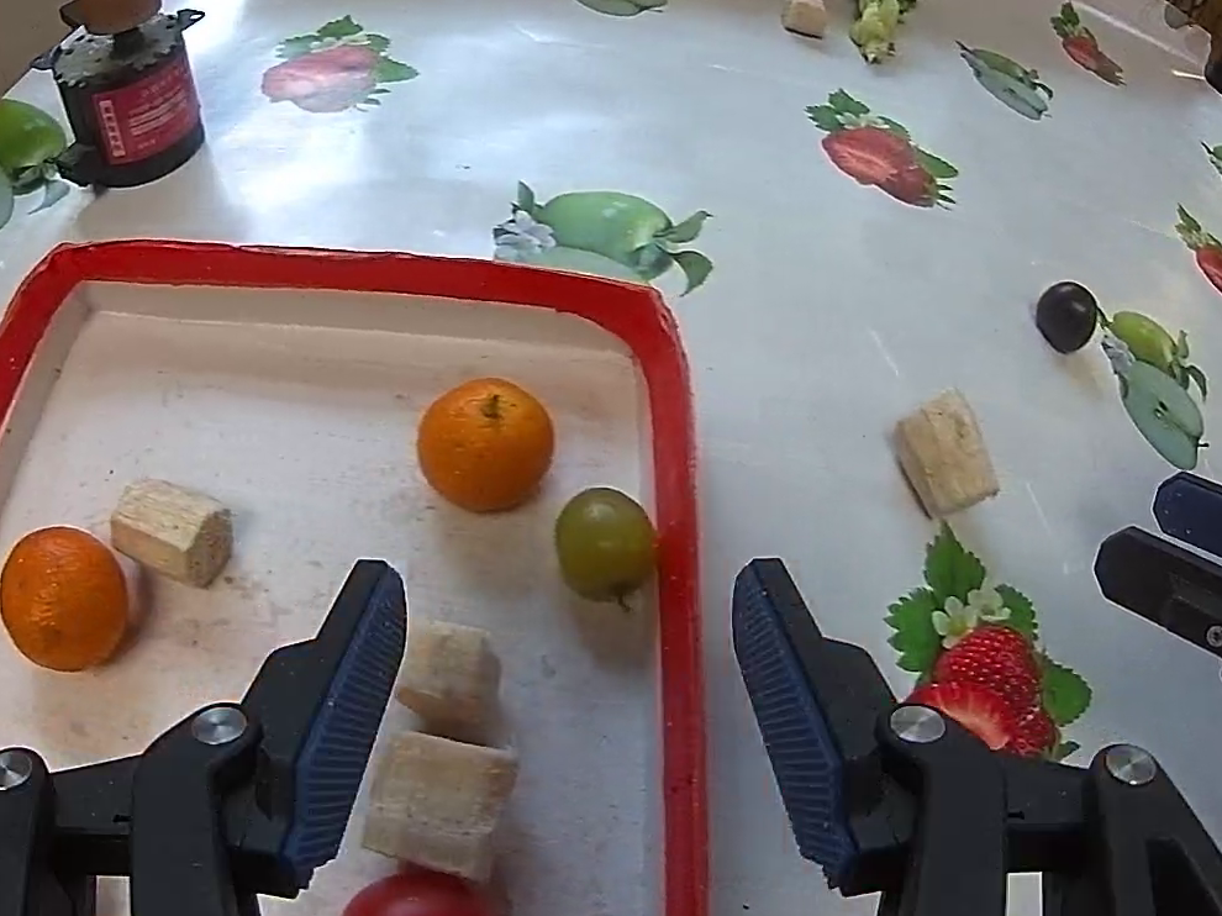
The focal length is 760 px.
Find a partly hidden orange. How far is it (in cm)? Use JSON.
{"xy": [484, 436], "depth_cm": 18.5}
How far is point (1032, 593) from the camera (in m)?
0.206
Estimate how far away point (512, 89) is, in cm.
33.1
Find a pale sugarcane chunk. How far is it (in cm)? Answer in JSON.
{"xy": [175, 531], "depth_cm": 16.4}
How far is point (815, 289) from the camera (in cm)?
27.3
